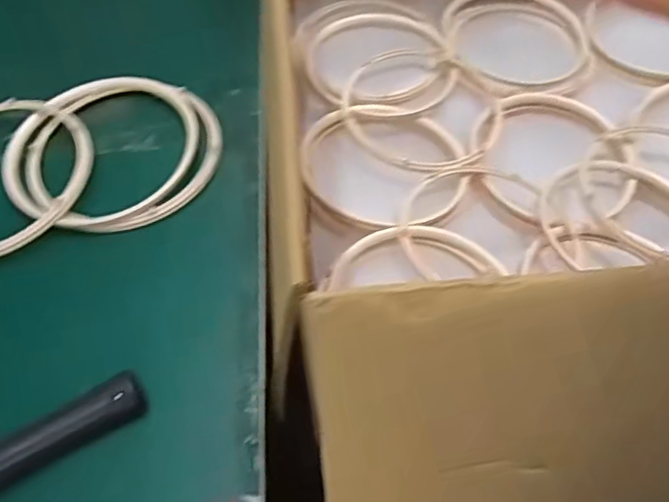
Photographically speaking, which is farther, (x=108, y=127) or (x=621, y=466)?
(x=108, y=127)

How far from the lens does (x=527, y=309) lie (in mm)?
245

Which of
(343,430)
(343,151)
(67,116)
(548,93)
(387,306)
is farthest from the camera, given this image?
(548,93)

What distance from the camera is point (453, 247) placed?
460 millimetres

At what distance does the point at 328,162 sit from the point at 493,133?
14.8 centimetres

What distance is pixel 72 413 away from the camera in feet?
1.083

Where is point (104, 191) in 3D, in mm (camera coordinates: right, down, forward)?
(-163, -42, 427)

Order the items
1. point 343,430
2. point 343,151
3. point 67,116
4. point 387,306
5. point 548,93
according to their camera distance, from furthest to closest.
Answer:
point 548,93
point 343,151
point 67,116
point 343,430
point 387,306

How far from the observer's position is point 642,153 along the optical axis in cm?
54.3

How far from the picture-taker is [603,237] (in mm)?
481

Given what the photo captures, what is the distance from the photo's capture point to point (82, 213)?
414mm

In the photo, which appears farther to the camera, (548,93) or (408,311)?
(548,93)

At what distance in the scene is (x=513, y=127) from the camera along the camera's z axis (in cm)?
56.1

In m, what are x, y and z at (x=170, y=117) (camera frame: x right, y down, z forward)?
(-0.127, -0.104, 0.472)

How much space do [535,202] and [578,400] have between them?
0.254m

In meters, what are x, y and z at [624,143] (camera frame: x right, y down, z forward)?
(0.253, -0.094, 0.549)

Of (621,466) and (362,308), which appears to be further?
(621,466)

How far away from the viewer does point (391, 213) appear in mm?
473

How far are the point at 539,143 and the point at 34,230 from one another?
423 millimetres

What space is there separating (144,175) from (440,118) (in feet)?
0.896

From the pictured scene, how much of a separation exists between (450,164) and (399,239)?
99 mm

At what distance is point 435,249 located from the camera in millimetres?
454

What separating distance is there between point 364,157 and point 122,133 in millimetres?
195
